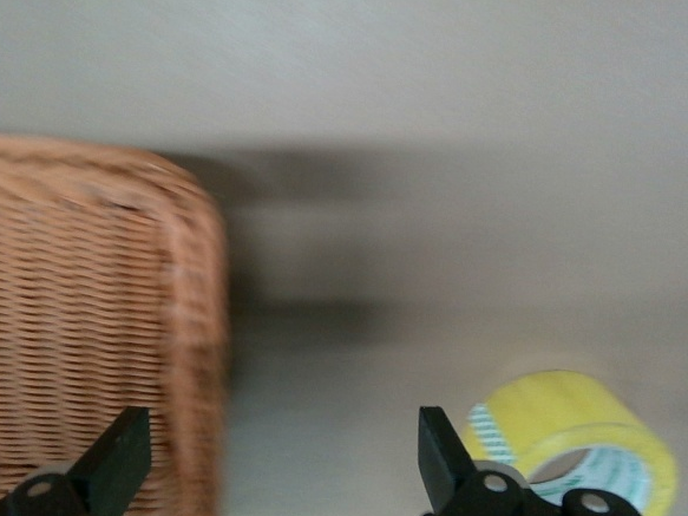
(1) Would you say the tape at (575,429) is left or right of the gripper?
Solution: right
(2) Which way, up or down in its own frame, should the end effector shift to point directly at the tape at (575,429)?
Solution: down
